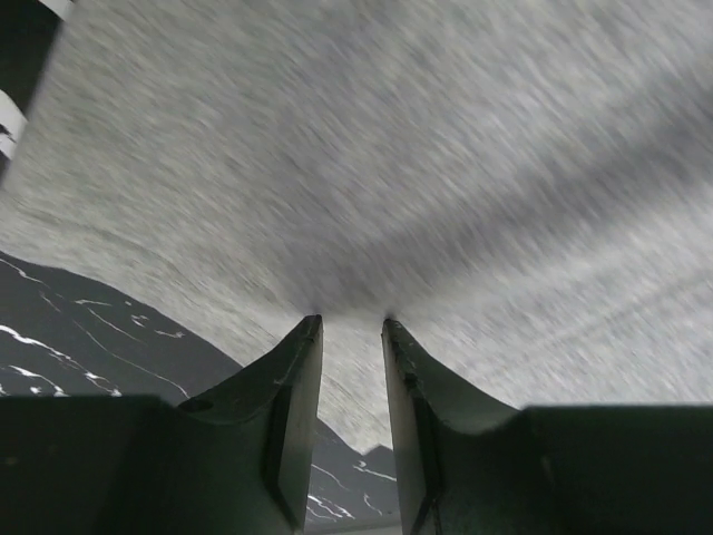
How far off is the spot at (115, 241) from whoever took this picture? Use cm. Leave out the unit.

15.8

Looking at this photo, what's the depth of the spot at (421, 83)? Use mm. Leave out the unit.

103

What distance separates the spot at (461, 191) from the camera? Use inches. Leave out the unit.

4.7

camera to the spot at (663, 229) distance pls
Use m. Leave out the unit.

0.118

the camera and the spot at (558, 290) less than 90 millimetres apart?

No

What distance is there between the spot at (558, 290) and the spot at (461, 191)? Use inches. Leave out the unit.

1.9

